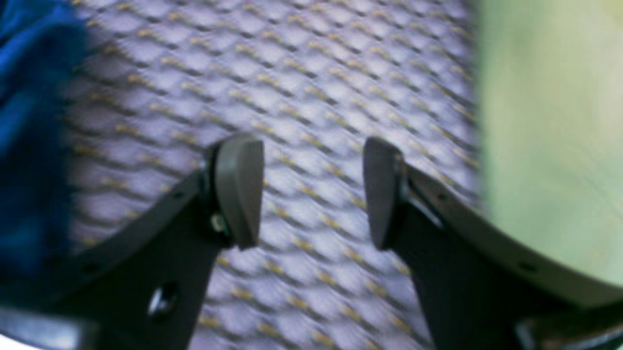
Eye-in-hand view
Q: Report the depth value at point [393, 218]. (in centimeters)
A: 9 centimeters
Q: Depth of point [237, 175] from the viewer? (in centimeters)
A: 9 centimeters
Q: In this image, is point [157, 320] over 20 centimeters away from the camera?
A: nope
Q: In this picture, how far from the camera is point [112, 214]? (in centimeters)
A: 18 centimeters
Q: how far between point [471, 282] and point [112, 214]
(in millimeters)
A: 208 millimeters
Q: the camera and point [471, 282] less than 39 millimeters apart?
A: nope
